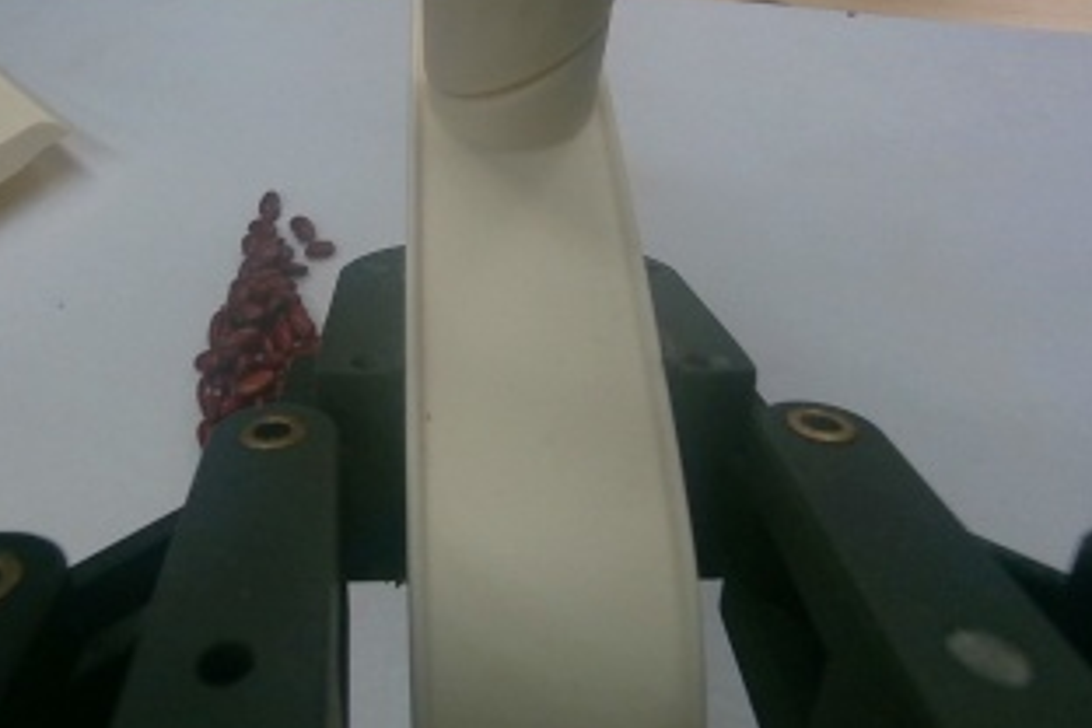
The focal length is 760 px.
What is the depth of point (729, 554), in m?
0.080
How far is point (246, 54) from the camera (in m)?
0.427
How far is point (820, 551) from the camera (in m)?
0.060
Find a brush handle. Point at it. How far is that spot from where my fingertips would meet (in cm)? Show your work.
Where the fingertips would meet: at (507, 362), depth ≈ 11.2 cm
Brush handle: at (530, 250), depth ≈ 8.5 cm
Forward = object depth - fingertip depth = 8.5 - 11.2 = -2.7 cm
Right of the fingertips ≈ 0.0 cm
Down from the fingertips ≈ -1.4 cm
Total distance = sqrt(forward^2 + right^2 + down^2) = sqrt((-2.7)^2 + 0.0^2 + (-1.4)^2) = 3.0 cm
